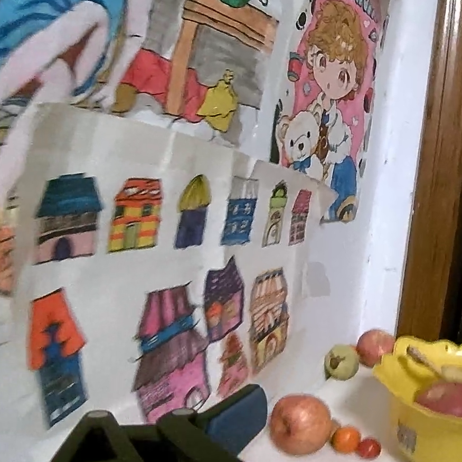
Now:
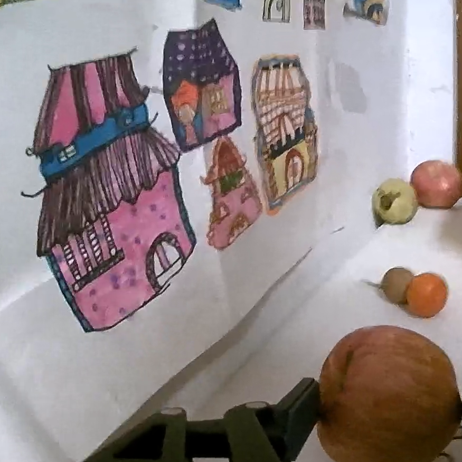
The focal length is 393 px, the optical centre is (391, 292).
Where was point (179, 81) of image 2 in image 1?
[212, 301]
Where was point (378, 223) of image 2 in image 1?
[327, 377]
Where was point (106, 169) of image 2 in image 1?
[170, 350]
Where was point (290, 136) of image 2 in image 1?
[270, 325]
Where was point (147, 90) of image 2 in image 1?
[194, 306]
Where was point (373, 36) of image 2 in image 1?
[341, 232]
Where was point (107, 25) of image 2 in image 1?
[177, 267]
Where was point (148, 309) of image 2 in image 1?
hidden
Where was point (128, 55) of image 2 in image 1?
[186, 285]
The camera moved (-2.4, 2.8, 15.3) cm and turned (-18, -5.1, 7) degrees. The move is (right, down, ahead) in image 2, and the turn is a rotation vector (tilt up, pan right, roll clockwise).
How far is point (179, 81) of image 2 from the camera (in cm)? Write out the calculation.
In image 1: (212, 301)
Lens distortion: too large to triangulate
Depth by eye ≈ 14.5 cm
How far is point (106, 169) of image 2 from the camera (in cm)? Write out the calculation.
In image 1: (170, 350)
Lens distortion: too large to triangulate
Depth by eye ≈ 12.2 cm
